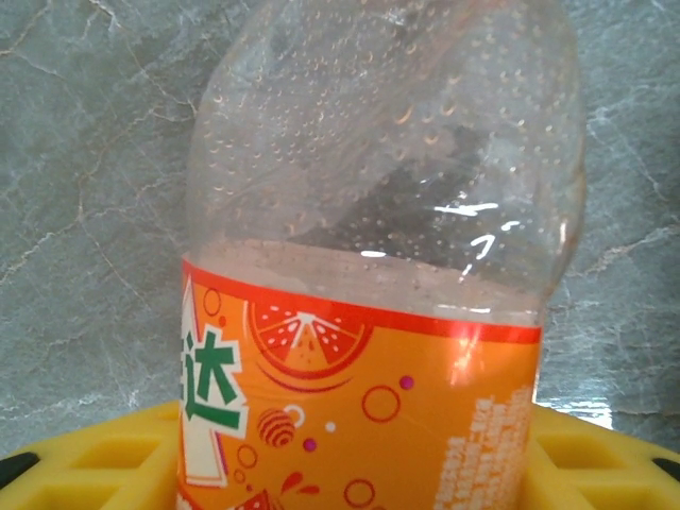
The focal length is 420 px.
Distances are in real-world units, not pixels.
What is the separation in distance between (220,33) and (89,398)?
4.16 inches

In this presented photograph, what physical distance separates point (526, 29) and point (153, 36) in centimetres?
8.3

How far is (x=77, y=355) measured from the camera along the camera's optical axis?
118 millimetres

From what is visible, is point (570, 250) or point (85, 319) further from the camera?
point (85, 319)

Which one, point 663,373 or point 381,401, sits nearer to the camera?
point 381,401

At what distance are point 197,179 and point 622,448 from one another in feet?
0.326

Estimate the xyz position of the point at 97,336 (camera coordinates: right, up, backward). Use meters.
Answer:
(-0.066, -0.022, -0.115)

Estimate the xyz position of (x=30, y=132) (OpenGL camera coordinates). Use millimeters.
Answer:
(-78, 32, -106)

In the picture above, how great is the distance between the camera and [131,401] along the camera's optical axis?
0.118 meters

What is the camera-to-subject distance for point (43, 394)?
0.122 m

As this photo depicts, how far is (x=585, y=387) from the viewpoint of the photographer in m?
0.098

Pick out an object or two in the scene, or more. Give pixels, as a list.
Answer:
- orange-label bottle [383,267]

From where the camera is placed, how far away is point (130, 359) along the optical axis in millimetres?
115

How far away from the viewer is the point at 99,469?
5.9 centimetres

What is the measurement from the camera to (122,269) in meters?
0.110

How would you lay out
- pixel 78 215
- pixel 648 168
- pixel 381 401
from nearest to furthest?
1. pixel 381 401
2. pixel 648 168
3. pixel 78 215

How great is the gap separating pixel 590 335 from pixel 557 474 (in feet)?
0.157

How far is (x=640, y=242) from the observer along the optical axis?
0.090 metres
